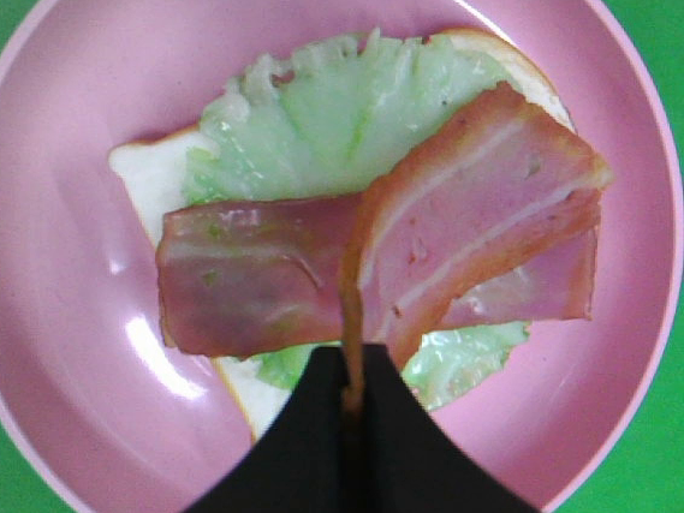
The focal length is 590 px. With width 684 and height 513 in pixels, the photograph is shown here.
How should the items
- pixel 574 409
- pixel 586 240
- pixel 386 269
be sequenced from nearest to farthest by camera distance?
pixel 386 269, pixel 586 240, pixel 574 409

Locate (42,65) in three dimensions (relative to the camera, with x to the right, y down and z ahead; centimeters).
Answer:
(-8.1, -5.2, 16.0)

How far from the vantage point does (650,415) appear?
0.229 meters

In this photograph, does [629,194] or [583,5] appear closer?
[583,5]

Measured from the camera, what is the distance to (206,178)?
16.8cm

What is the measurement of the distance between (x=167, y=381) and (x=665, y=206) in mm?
166

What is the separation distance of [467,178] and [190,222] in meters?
0.077

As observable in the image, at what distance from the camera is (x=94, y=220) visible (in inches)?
7.28

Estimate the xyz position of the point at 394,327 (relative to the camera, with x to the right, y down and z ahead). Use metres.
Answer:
(0.014, 0.019, 0.158)

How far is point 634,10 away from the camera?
20.3 centimetres

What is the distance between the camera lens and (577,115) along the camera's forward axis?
0.189 m

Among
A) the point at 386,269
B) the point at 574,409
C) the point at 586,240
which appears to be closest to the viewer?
the point at 386,269

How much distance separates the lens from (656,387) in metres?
0.227

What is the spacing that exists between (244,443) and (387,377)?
0.377 feet

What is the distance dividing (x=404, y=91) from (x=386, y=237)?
0.045 meters

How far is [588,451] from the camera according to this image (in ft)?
0.625

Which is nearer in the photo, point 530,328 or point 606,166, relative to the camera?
point 606,166

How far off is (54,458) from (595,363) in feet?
0.551

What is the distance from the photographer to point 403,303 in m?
0.158

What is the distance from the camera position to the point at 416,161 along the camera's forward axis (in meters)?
0.162

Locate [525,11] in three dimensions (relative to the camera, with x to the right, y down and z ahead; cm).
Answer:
(5.6, -7.5, 17.9)

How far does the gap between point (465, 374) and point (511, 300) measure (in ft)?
0.090
